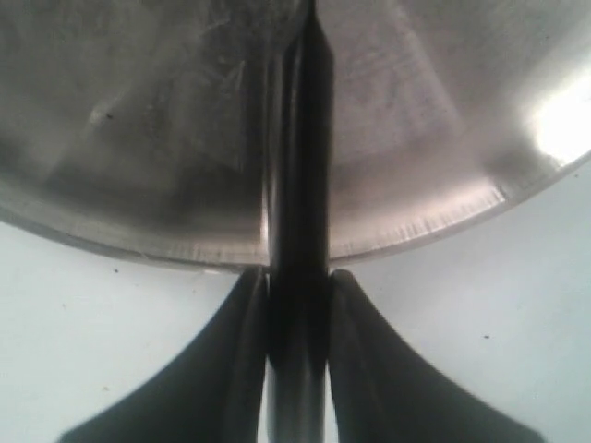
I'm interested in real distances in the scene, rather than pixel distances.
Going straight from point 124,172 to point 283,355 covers 69 mm.
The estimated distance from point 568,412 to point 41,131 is 225 mm.
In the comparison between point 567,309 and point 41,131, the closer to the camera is point 41,131.
